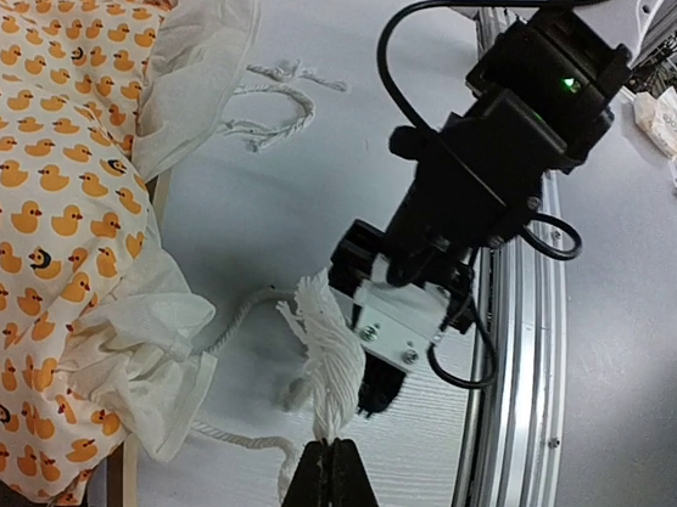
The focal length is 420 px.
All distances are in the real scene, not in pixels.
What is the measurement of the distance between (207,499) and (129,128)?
278 millimetres

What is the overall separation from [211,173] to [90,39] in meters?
0.16

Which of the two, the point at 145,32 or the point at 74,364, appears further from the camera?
the point at 145,32

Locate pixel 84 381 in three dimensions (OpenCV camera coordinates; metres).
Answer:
(-0.111, 0.057, 0.153)

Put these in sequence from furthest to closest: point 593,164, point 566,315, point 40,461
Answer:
point 593,164 > point 566,315 > point 40,461

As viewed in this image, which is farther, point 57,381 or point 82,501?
point 82,501

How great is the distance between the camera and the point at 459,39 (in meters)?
0.58

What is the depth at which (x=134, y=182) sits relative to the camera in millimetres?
208

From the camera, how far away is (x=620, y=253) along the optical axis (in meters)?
0.51

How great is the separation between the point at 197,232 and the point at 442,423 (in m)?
0.27

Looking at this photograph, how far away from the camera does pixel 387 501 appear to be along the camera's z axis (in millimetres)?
302

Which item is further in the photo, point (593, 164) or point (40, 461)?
point (593, 164)

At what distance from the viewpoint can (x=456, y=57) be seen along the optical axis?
0.55 metres

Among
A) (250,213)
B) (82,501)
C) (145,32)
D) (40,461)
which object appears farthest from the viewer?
(250,213)

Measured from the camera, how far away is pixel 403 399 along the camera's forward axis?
0.34 m

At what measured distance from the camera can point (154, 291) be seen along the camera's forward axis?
197mm

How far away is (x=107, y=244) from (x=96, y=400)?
75mm

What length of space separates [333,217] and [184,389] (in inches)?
9.02

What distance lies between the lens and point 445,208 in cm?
16.6

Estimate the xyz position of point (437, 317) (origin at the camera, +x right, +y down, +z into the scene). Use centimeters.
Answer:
(5.3, 3.4, 21.6)

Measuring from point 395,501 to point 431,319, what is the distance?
0.641 feet

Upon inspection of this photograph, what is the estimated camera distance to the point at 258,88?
41.0 centimetres

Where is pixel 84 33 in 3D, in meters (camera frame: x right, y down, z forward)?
(-0.191, -0.165, 0.240)
